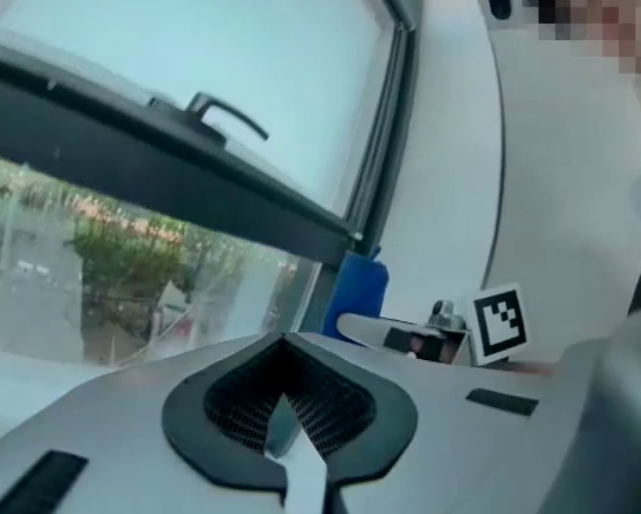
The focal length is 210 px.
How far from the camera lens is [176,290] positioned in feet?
1.081

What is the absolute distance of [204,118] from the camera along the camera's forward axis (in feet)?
0.750

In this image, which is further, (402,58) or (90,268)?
(402,58)

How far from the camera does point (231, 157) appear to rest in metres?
0.238

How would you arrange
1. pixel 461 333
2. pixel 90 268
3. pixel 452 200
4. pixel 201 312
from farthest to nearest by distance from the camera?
pixel 452 200, pixel 201 312, pixel 90 268, pixel 461 333

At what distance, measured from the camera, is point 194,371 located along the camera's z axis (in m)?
0.064

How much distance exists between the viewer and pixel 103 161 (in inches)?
5.11

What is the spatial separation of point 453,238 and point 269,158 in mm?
421

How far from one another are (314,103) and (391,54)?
42.5 cm

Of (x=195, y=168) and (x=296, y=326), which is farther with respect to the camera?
(x=296, y=326)

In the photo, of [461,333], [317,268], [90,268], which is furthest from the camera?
[317,268]

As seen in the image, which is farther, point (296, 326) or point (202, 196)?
point (296, 326)

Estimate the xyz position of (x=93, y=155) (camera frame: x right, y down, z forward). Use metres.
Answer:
(-0.227, -0.098, 0.120)

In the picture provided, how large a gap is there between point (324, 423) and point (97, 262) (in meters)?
0.366

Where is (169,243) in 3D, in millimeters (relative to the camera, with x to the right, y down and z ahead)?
(-254, -18, 297)

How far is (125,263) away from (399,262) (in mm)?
563

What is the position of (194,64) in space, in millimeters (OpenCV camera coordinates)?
(-169, -276, 189)

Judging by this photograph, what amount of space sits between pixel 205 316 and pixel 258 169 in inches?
12.56

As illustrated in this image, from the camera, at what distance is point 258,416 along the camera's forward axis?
0.085 m

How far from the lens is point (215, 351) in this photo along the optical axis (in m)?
0.082

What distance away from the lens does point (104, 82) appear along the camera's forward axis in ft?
0.305

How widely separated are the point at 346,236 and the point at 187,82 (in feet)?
1.453

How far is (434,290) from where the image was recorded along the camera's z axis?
0.454 metres
